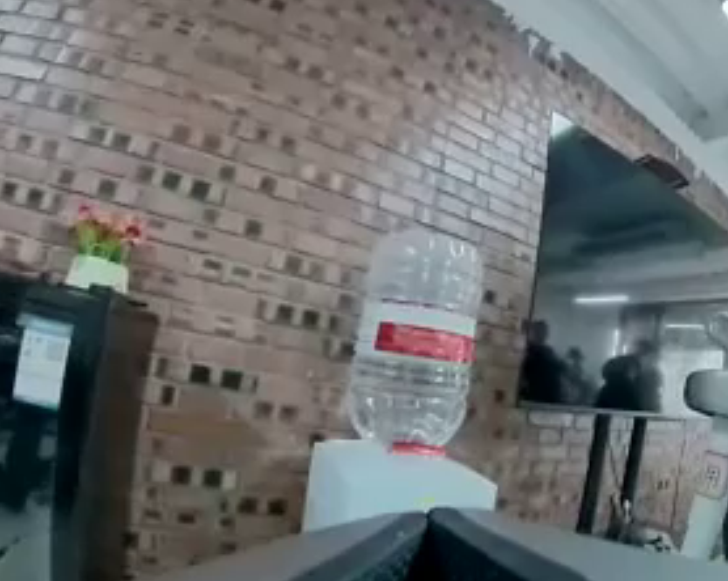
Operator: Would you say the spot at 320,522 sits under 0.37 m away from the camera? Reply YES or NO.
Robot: NO
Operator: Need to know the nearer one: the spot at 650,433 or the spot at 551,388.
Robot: spot at 551,388
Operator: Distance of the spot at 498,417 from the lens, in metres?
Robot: 1.24
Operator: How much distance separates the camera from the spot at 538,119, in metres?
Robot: 1.43
